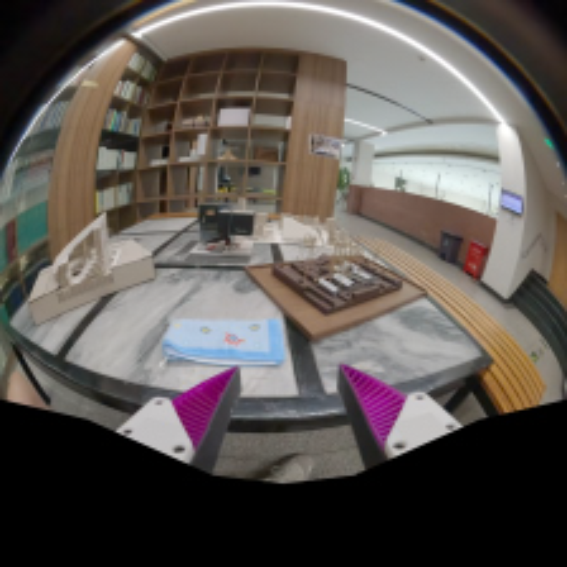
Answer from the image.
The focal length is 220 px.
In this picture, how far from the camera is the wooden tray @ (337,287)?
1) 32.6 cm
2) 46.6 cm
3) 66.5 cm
3)

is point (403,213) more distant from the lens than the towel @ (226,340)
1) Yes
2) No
1)

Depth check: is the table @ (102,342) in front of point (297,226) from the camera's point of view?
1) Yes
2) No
1)

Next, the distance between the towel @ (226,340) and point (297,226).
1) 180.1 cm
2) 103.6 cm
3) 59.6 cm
2)

